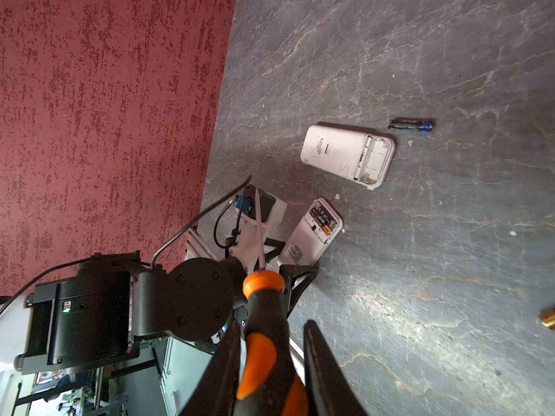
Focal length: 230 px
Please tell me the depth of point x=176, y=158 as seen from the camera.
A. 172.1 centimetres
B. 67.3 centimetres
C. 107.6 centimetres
B.
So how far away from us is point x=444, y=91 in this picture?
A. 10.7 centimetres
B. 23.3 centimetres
B.
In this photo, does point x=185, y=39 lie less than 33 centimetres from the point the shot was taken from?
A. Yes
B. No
B.
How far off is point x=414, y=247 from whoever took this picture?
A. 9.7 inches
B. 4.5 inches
A.
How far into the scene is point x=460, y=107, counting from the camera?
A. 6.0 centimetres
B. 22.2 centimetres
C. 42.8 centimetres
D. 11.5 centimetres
B.
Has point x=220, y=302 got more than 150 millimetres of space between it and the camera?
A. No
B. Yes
B.
